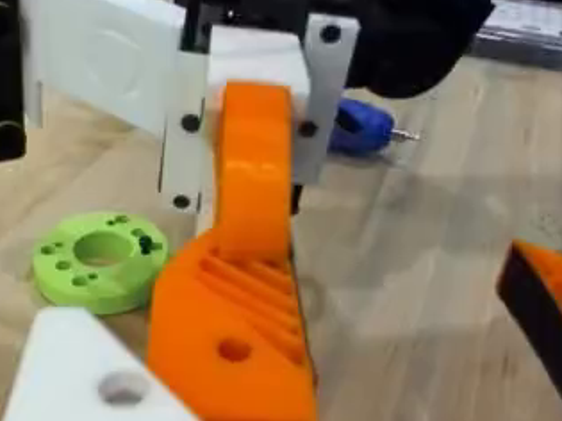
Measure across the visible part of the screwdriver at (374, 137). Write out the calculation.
Physical size ≈ 3.9 cm
Endpoints: (370, 154), (383, 109)
Size in the image = √((383 − 370)² + (154 − 109)²) = 47 px
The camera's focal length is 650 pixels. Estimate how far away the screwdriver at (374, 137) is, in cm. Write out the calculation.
Depth = focal length × physical size / size in the image = 650 × 3.9 / 47 = 53.9 cm
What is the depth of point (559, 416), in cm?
36.0
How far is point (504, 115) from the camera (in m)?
0.667
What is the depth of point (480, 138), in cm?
62.0
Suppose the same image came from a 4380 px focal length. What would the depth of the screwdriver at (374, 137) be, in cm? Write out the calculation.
Depth = focal length × physical size / size in the image = 4380 × 3.9 / 47 = 363.4 cm
